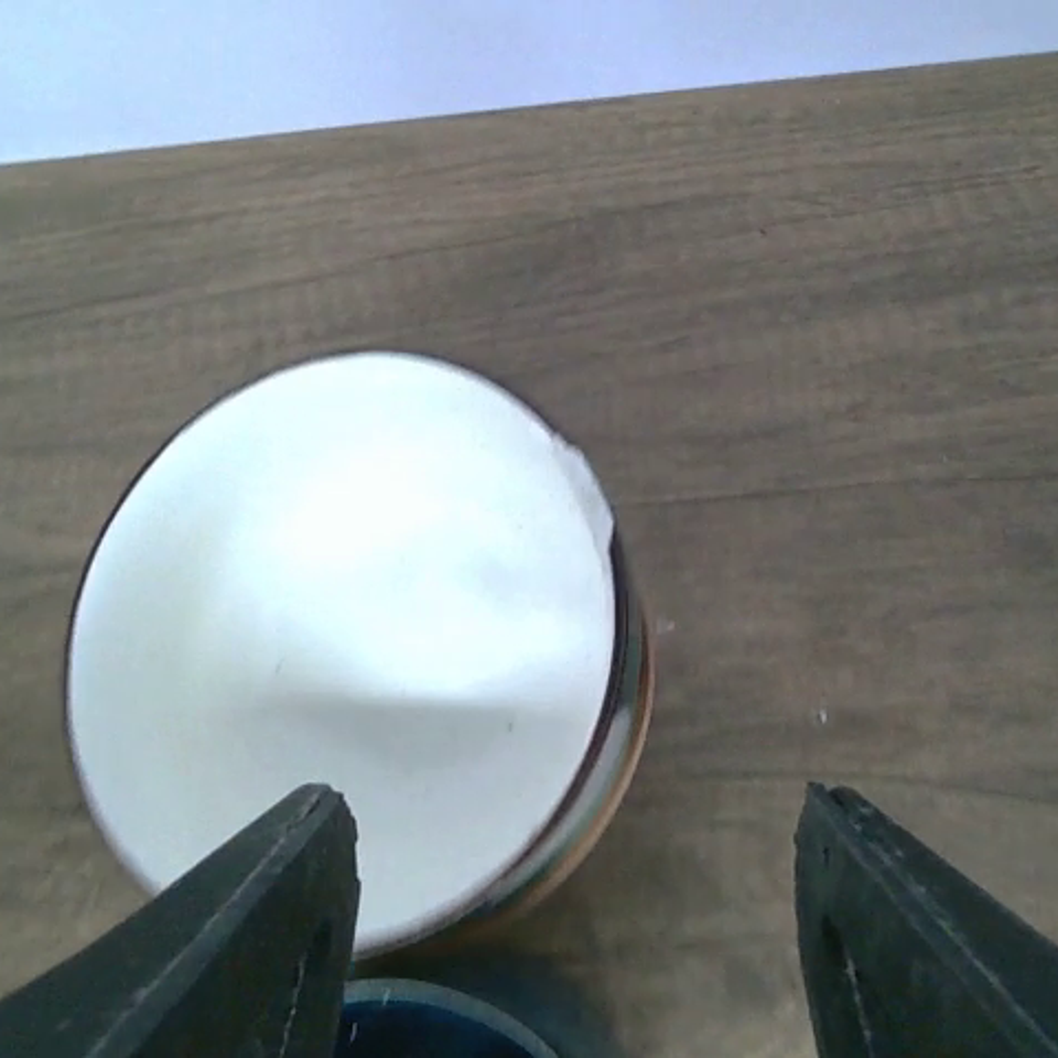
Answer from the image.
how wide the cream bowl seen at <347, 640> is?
Roughly 11.3 centimetres.
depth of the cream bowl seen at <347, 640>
Approximately 16.8 centimetres.
